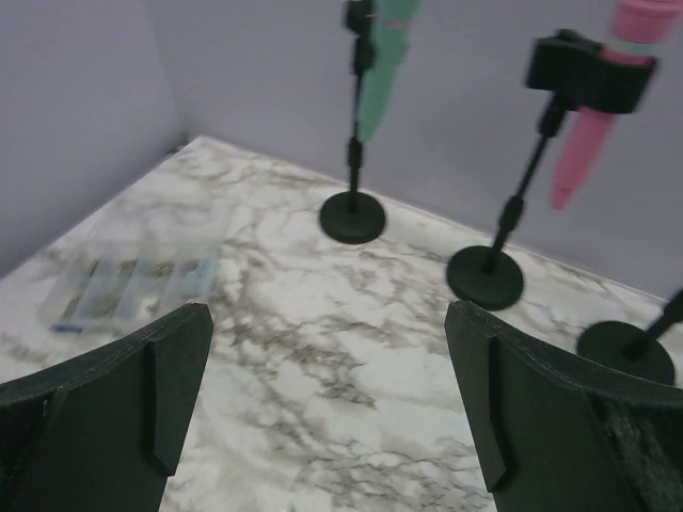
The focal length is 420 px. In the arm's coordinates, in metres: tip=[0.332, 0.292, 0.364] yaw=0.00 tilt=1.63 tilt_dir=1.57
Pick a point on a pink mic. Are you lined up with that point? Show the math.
Pink mic: pixel (641, 24)
Where the gripper would land, going straight down: below the picture
Offset right in the picture ~ 0.223 m
Offset up in the picture ~ 0.242 m
Picture right, in the arm's axes = (cos(yaw), sin(yaw)) = (cos(0.00), sin(0.00)) = (1.000, 0.000)
Picture up, in the arm's axes = (-sin(yaw), cos(yaw)) = (0.000, 1.000)
Move = offset right * picture right + offset up * picture up = 0.223 * (1.000, 0.000) + 0.242 * (0.000, 1.000) = (0.223, 0.242) m
Target = tip + move = (0.332, 0.292) + (0.223, 0.242) = (0.555, 0.534) m
Length of the move = sqrt(0.223**2 + 0.242**2) = 0.329 m
Lined up (within 0.02 m)? 0.329 >= 0.02, so no
